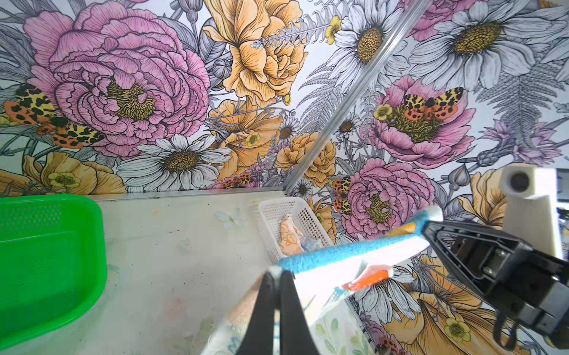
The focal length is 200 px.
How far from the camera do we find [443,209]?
614 mm

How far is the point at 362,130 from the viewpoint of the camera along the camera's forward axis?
2.633ft

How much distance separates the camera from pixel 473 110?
22.08 inches

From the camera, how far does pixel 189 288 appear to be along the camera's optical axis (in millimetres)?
540

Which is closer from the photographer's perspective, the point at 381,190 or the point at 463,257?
the point at 463,257

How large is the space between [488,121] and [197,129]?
0.82 m

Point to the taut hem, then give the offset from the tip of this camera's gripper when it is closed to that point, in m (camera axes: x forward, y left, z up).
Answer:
(338,249), offset (0.052, -0.045, -0.003)

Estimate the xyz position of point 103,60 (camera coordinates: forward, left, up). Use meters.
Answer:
(0.409, 0.356, 0.211)

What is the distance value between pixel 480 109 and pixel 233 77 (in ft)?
2.27

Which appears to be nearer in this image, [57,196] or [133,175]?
[57,196]

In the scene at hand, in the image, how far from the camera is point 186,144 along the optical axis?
2.080ft

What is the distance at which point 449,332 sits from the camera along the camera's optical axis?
600mm

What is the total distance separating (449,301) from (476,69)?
636 mm

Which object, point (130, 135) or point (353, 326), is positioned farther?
point (353, 326)

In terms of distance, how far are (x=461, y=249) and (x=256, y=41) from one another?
56.4 cm

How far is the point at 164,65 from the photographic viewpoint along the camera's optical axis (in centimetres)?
46.4

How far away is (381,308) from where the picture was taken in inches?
29.32

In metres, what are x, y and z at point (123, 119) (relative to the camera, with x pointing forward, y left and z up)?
(0.498, 0.384, 0.121)
